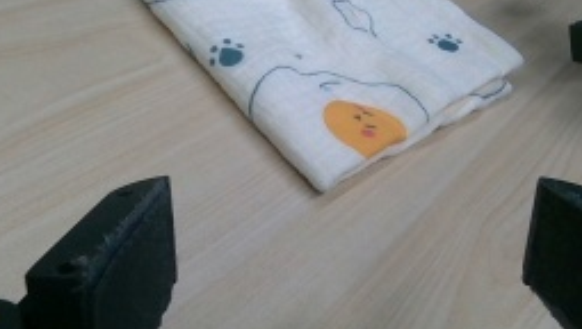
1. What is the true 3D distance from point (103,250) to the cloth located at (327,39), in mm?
roughly 188mm
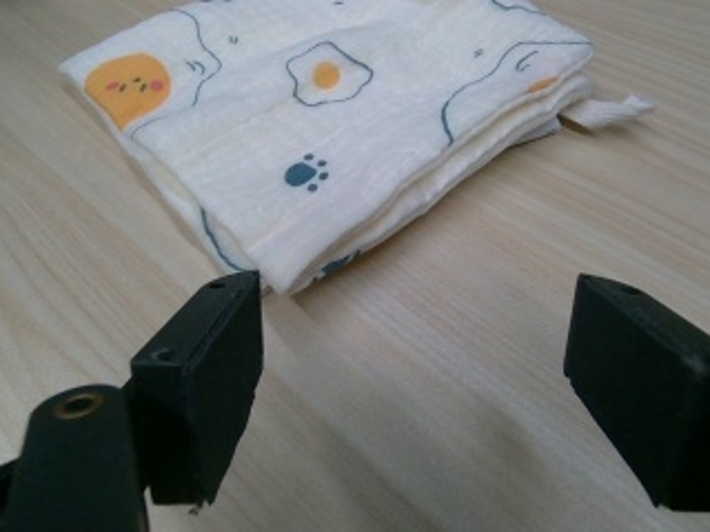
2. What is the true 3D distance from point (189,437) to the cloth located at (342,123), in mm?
roughly 121mm
